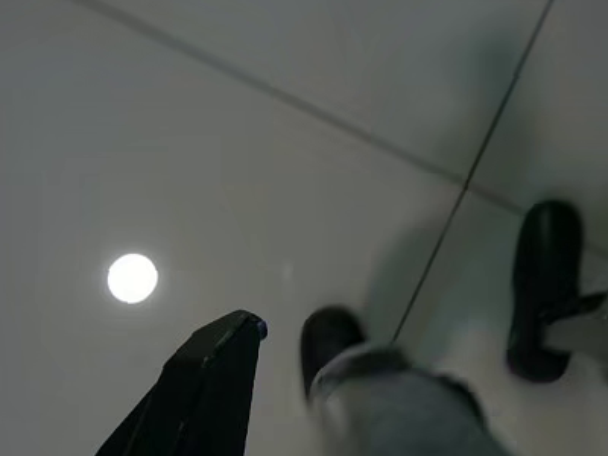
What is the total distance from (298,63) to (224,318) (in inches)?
20.56

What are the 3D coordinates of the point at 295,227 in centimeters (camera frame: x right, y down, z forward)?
(-0.7, -0.1, 60.9)

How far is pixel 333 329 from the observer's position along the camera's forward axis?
58.0cm

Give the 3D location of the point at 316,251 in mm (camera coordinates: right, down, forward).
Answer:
(13, 23, 611)

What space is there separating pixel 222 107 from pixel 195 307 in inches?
7.57

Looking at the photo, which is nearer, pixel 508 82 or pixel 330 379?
pixel 330 379

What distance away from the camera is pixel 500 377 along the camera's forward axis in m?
0.622

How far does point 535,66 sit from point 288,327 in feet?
1.175

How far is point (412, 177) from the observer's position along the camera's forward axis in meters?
0.613

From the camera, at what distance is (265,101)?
0.601 meters

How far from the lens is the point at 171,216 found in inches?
23.96

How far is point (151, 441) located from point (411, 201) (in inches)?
21.79

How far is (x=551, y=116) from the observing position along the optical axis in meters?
0.616

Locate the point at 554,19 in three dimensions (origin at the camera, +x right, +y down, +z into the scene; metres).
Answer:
(0.250, -0.210, 0.605)

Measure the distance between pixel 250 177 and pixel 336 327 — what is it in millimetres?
164

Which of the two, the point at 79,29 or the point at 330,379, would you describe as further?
the point at 79,29

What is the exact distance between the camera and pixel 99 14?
600 mm

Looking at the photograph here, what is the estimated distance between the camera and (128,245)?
611mm

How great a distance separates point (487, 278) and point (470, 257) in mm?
28

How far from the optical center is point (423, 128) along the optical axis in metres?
0.611

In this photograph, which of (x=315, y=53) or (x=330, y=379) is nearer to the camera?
(x=330, y=379)
